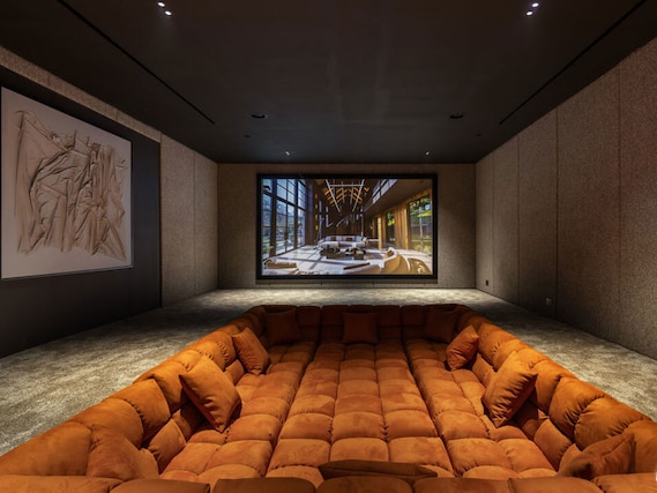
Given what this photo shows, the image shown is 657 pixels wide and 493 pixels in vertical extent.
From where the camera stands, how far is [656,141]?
350 cm

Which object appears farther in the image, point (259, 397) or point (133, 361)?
point (133, 361)

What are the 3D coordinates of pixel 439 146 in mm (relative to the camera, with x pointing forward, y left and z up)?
(7400, -2356, 2126)

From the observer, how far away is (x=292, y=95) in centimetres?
493

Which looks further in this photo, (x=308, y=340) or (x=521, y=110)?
(x=521, y=110)

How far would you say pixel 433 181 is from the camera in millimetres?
8995

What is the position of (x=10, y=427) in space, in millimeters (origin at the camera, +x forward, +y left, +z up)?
(2436, 2100, -1202)

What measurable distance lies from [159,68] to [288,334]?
11.4ft

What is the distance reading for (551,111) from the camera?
540 cm

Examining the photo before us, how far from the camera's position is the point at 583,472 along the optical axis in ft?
3.70

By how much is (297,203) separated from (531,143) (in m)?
5.53

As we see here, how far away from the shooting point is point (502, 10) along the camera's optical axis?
310 cm

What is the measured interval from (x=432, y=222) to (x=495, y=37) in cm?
583

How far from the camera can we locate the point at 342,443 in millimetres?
1683

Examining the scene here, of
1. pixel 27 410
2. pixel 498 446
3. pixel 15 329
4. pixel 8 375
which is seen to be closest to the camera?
pixel 498 446

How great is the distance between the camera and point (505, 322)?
5205 mm

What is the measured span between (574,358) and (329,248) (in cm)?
641

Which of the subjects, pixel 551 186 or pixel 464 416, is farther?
pixel 551 186

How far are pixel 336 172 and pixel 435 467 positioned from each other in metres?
8.11

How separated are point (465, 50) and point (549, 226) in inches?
130

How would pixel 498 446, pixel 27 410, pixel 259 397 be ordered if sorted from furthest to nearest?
pixel 27 410 → pixel 259 397 → pixel 498 446

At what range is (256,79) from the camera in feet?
14.7

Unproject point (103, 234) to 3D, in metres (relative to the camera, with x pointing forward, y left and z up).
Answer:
(5.25, 3.24, 0.17)
